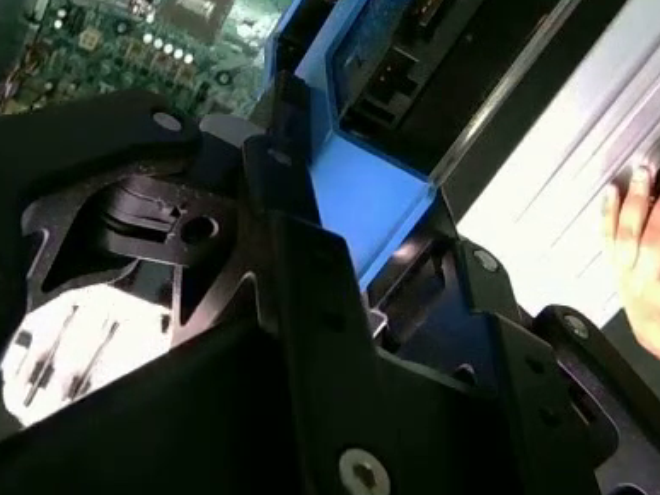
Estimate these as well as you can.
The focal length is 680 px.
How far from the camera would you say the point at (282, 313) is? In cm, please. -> 8.2
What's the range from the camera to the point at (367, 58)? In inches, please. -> 5.4
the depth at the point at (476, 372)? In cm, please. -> 10.3
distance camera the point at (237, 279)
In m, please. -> 0.099
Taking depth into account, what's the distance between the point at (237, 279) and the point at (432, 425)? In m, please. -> 0.034
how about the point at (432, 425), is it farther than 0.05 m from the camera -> yes
